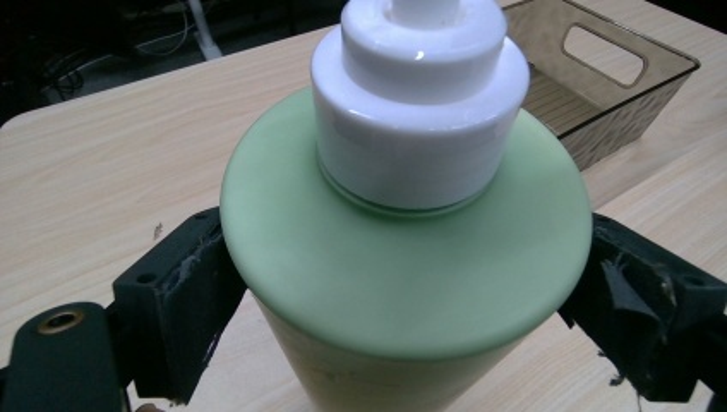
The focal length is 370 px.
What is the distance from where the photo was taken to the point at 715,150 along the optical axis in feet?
1.128

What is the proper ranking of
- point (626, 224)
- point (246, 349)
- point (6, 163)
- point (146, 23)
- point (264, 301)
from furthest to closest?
point (146, 23) → point (6, 163) → point (626, 224) → point (246, 349) → point (264, 301)

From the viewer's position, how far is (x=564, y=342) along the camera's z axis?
0.778 ft

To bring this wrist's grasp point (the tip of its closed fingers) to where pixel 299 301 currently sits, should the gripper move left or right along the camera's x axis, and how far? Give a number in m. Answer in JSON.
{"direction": "left", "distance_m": 0.020}

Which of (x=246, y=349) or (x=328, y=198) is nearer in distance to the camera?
(x=328, y=198)

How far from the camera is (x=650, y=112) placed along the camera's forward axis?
0.310 meters

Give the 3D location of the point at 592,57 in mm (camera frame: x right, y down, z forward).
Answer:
(271, -176, 437)

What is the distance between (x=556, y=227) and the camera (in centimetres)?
6.6

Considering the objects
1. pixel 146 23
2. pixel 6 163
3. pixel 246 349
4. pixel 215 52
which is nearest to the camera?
pixel 246 349

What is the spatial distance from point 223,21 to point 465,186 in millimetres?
1945

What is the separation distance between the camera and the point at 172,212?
11.85 inches

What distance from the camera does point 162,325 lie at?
0.203 ft

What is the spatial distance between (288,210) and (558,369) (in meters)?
0.232

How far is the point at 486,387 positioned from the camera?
22.2 centimetres

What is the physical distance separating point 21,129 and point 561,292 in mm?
484

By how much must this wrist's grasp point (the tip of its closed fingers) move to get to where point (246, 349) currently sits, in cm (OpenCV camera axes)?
(-8.4, 8.3, 12.2)

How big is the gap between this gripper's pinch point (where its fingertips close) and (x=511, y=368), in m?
0.169

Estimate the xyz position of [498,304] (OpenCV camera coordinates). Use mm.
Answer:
(21, 15, 58)

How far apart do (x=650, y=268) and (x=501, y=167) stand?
0.101ft

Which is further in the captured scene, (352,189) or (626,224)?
(626,224)

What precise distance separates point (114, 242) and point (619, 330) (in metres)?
0.321

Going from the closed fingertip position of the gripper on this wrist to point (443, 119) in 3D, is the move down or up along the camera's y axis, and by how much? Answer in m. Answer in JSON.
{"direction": "up", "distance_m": 0.019}

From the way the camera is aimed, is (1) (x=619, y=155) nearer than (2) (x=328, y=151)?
No

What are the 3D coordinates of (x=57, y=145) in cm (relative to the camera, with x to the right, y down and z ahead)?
(-29.0, -5.8, 34.9)

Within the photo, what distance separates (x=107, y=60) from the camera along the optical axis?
150.6cm

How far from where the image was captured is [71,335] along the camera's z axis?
2.21 inches

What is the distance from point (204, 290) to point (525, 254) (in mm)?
60
